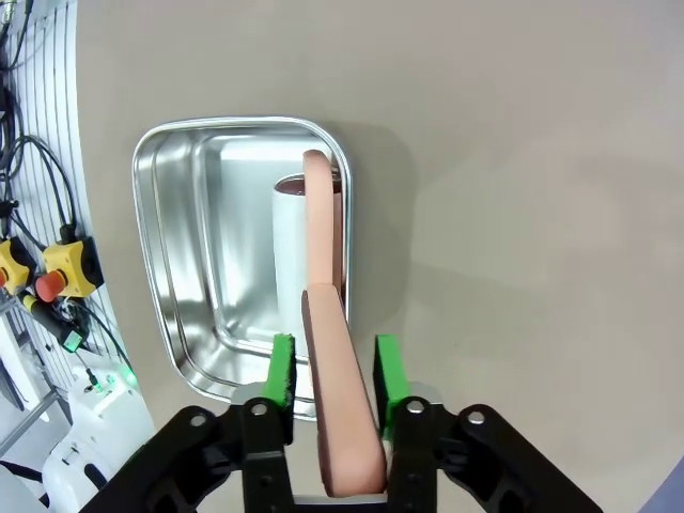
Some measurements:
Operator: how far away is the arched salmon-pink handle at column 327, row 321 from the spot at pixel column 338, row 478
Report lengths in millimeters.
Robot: ~71 millimeters
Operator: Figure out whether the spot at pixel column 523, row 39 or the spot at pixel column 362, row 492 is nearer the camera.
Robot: the spot at pixel column 362, row 492
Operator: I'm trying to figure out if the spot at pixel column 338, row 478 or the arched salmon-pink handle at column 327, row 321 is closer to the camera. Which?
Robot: the spot at pixel column 338, row 478
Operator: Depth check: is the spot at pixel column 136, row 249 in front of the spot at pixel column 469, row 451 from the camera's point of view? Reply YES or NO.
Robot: NO
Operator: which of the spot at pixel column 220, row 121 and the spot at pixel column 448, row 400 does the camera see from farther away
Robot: the spot at pixel column 448, row 400
